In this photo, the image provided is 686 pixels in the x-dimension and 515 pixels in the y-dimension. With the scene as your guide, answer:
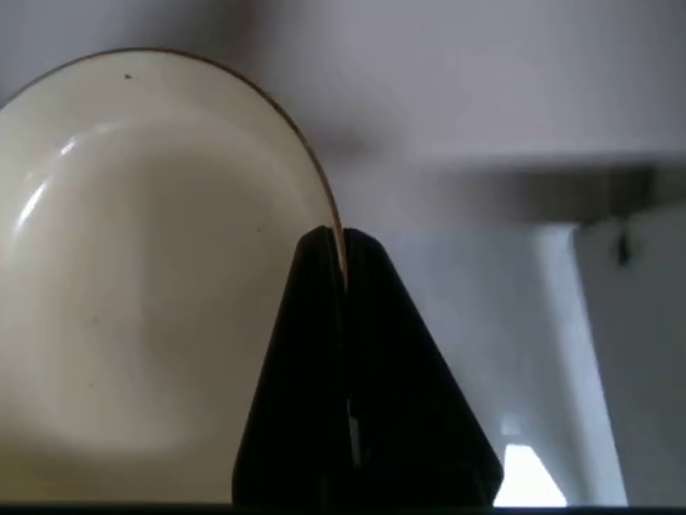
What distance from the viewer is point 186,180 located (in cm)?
15.1

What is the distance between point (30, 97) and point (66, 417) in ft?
0.338

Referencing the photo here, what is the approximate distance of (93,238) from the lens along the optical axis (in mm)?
153

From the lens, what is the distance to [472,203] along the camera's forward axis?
1.516 feet

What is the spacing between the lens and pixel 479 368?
0.607m

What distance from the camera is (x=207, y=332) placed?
151 millimetres

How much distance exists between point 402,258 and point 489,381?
0.187m

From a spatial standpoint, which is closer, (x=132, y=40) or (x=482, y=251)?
(x=132, y=40)

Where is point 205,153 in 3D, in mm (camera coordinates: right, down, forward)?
(-45, -34, 149)

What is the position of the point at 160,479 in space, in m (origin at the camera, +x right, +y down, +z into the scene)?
(-0.057, 0.069, 0.141)

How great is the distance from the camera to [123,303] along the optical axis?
15.3 cm

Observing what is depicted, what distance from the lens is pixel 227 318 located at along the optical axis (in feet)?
0.492

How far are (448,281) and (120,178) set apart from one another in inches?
20.15

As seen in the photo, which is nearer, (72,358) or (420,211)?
(72,358)

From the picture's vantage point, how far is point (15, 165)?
0.145m

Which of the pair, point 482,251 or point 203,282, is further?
point 482,251

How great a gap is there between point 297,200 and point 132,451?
0.096 meters
